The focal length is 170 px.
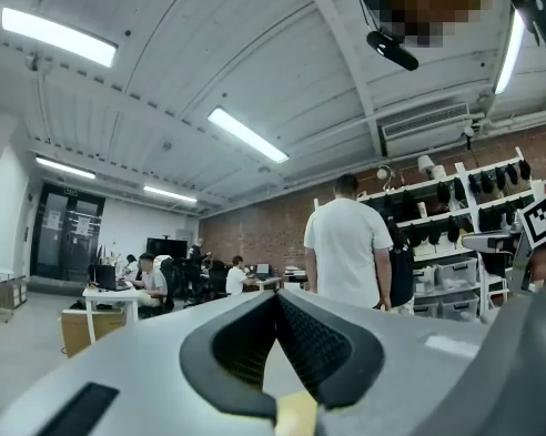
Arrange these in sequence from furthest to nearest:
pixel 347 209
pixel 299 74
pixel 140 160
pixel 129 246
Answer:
pixel 129 246 > pixel 140 160 > pixel 299 74 > pixel 347 209

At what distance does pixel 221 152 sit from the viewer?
266.7 centimetres

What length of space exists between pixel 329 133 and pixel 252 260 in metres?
3.180

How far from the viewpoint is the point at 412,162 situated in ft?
7.148

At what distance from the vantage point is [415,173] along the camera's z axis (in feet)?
7.026

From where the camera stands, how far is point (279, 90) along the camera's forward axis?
1.561m

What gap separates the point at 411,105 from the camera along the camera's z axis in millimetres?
1431

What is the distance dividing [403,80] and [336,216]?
74.13 inches

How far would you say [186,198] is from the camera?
3665mm

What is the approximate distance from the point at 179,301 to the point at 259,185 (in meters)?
3.565

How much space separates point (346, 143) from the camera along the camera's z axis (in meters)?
2.498

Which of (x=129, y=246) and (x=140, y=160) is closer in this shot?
(x=140, y=160)

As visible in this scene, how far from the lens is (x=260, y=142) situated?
1890 millimetres

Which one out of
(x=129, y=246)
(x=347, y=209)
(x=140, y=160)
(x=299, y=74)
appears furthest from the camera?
(x=129, y=246)

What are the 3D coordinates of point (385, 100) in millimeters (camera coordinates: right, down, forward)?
(1430, -1468, 1581)

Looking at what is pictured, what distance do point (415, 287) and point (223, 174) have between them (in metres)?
3.718

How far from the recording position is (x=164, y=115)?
1.692m

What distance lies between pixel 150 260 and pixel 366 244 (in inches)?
104.64

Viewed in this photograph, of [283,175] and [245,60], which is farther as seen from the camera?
[283,175]

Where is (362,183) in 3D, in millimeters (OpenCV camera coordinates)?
(1579, -592, 2707)

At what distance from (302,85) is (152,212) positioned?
4.872 meters

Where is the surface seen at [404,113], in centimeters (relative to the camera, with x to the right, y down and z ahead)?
(176.9, -137.0, 164.5)

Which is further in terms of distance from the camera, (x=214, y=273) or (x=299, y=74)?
(x=214, y=273)
